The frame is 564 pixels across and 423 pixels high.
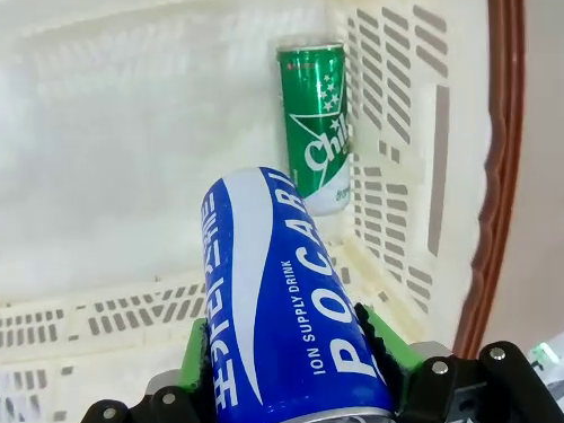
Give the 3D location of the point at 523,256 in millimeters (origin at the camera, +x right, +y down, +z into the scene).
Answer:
(338, 62, 499)

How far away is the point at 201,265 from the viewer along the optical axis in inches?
14.63

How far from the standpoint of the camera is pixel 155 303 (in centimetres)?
33.5

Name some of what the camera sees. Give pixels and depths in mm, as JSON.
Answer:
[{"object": "blue can", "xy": [282, 319], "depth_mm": 110}, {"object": "basket floor", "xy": [103, 172], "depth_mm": 315}, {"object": "green can", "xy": [318, 126], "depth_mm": 296}]

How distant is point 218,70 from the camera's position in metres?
0.307

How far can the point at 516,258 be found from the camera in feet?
1.623

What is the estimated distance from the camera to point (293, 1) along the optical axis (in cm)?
29.8

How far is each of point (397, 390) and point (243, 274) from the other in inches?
2.31

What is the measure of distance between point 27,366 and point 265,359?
26.6 cm

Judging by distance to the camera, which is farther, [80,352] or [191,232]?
[191,232]

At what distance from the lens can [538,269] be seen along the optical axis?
20.59 inches

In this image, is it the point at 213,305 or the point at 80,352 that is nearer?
the point at 213,305

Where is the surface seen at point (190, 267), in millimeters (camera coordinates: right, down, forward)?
(-85, 52, 370)

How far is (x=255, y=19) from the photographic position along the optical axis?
29.8 centimetres

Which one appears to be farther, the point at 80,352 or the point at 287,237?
the point at 80,352

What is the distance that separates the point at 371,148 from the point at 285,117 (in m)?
0.069

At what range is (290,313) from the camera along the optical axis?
0.368ft

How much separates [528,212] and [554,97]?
0.152m
